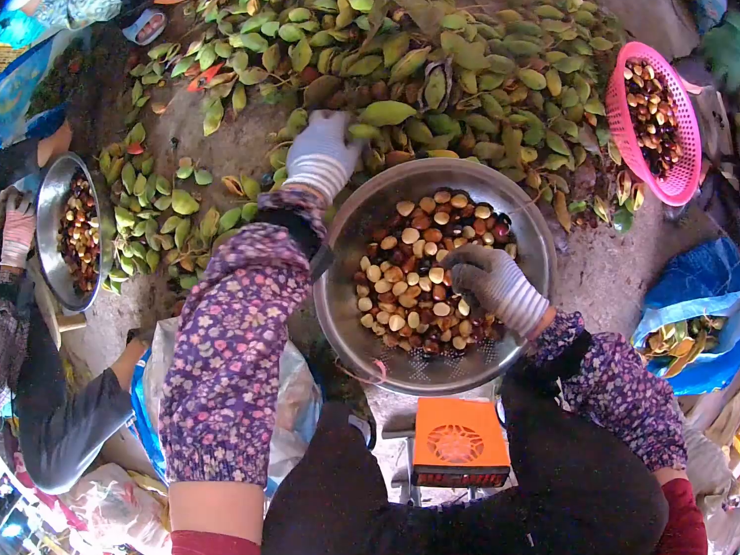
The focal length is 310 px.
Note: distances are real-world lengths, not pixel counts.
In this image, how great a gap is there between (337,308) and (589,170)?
0.517 meters

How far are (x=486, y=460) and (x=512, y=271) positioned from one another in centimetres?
20.0

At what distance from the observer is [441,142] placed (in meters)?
0.408

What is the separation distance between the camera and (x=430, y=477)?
0.207 meters

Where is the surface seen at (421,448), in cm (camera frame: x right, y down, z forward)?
(4.6, 14.9, 23.5)

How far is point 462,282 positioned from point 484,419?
0.512 feet

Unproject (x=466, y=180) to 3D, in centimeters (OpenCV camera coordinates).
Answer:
(14.0, -14.2, 41.3)

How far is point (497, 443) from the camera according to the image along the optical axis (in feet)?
0.757

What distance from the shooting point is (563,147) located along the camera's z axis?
0.411 m

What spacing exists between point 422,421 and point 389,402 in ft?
1.092

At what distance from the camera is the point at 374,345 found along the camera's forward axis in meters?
0.490

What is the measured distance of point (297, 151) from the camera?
334 mm

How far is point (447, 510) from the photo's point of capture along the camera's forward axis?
0.370m

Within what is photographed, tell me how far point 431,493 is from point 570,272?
664 millimetres

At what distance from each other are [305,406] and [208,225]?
0.351 m

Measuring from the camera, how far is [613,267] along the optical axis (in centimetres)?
48.3

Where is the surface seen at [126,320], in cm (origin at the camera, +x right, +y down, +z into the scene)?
(-59.3, 9.5, 55.8)

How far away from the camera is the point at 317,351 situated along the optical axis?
0.521 meters
